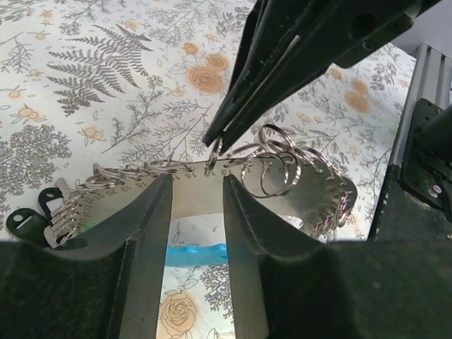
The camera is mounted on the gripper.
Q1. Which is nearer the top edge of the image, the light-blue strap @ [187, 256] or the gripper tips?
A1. the gripper tips

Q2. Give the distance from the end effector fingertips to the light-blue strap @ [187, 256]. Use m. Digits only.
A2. 0.11

